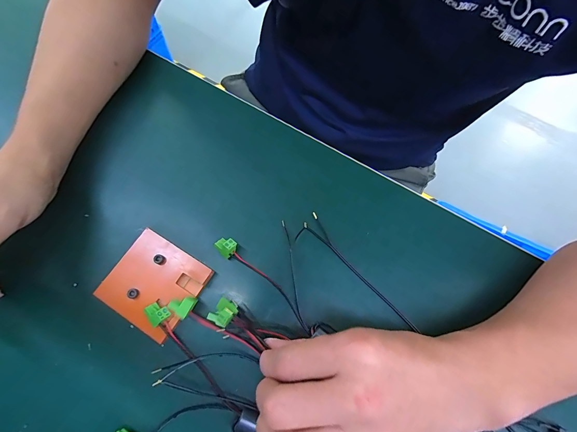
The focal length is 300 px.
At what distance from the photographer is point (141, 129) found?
1.085ft

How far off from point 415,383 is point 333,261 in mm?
121

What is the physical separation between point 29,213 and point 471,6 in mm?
353

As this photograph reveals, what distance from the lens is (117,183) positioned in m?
0.30

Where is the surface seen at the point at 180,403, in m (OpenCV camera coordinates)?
(-0.087, 0.153, 0.239)

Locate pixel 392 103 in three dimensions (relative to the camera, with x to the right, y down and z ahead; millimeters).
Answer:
(114, -124, 326)

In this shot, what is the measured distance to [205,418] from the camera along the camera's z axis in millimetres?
235

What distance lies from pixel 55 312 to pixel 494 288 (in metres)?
0.39

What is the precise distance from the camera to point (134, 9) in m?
0.32

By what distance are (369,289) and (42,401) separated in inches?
11.31

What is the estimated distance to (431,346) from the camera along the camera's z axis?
0.19 metres

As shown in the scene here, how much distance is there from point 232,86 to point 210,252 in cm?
33.1

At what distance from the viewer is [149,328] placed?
247 mm

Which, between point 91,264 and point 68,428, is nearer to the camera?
point 68,428

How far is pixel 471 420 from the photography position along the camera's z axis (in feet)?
0.61

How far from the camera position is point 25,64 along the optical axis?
0.51m

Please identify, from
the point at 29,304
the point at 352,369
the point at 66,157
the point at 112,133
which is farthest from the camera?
the point at 112,133

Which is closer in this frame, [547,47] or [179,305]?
[547,47]

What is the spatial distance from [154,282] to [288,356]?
0.468 ft

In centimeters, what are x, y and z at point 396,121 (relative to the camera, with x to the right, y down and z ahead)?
(12.9, -11.3, 35.3)

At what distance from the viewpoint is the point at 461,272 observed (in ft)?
0.92

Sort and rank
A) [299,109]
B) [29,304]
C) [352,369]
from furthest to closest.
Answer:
[299,109], [29,304], [352,369]

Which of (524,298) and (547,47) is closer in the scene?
(547,47)
